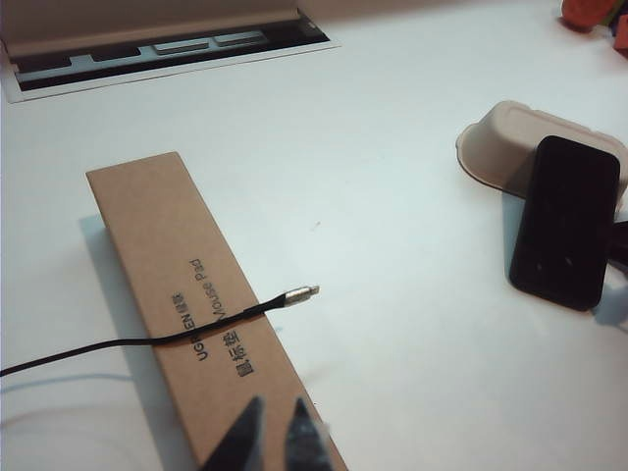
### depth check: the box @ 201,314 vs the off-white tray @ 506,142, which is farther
The off-white tray

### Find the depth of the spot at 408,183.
Approx. 0.465 m

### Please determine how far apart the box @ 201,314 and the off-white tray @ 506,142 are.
Approx. 0.355 m

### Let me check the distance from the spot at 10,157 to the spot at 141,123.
Approx. 0.118 m

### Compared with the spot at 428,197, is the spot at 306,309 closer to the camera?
Yes

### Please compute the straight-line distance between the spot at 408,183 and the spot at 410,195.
Approx. 0.017 m

